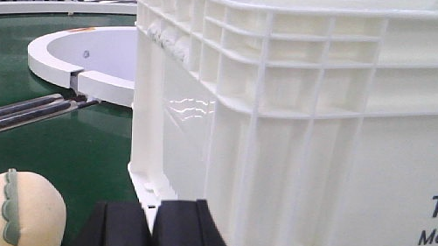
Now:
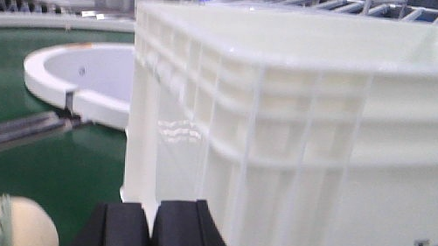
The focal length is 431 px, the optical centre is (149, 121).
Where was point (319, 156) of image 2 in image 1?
[332, 106]
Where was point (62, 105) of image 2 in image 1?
[67, 85]
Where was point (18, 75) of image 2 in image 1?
[23, 60]
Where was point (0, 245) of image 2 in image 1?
[6, 215]
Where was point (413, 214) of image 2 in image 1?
[432, 166]
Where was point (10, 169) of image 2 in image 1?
[16, 149]
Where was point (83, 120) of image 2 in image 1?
[89, 100]
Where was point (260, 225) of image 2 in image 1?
[273, 182]
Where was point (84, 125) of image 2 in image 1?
[90, 105]
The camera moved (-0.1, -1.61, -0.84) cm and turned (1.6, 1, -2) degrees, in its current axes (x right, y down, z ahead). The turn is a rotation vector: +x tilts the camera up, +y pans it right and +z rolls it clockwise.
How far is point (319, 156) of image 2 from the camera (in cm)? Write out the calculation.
In image 1: (332, 106)
Lens distortion: small
Corrected for the turn = (332, 106) rotated by (-1.6, -1, 2) degrees = (323, 124)
Parallax in y = 124 − 156 = -32 px
Pixels from centre = 124 − 121 = 3 px
Depth = (focal length × move down − pixels from centre × move ahead) / parallax = (431 × (-1.61) − 3 × (-0.84)) / (-32) = (-693.91 − (-2.52)) / (-32) = -691.39 / (-32) = 21.6 cm
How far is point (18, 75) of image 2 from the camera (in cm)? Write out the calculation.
In image 1: (23, 60)
Lens distortion: small
Corrected for the turn = (23, 60) rotated by (-1.6, -1, 2) degrees = (17, 67)
Parallax in y = 67 − 75 = -8 px, too small to triangulate
Depth ≈ 96.6 cm
